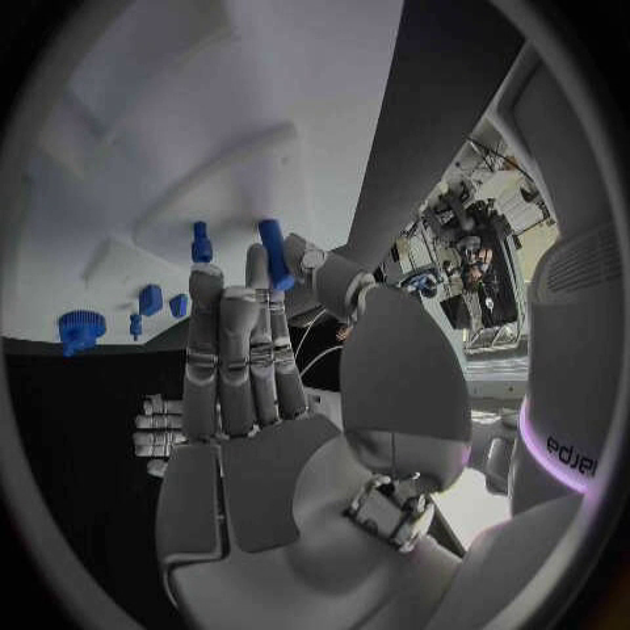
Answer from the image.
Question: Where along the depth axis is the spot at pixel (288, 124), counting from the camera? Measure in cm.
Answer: 6.8 centimeters.

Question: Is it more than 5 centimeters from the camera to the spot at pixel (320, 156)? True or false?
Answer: True.

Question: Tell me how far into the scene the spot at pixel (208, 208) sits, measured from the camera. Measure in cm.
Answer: 8.7 centimeters.

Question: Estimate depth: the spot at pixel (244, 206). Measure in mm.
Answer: 102 millimeters.

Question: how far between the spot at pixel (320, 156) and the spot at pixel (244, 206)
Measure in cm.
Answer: 5.5 centimeters.

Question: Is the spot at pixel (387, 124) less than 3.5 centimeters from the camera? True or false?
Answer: False.

